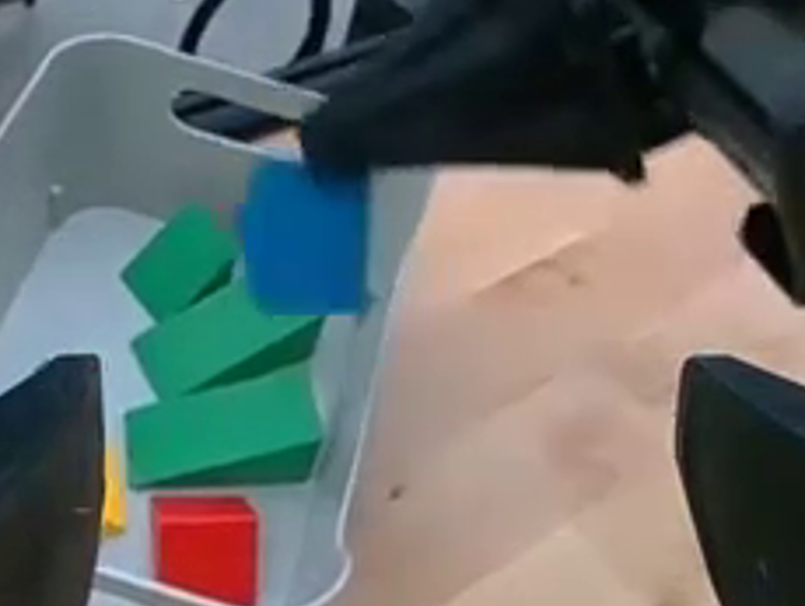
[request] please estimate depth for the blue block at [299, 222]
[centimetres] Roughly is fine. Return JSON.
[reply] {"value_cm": 29}
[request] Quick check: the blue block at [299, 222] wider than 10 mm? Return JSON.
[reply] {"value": true}
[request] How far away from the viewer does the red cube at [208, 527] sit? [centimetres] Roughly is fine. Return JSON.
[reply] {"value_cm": 35}
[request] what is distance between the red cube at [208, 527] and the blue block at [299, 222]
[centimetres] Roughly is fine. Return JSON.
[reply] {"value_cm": 12}
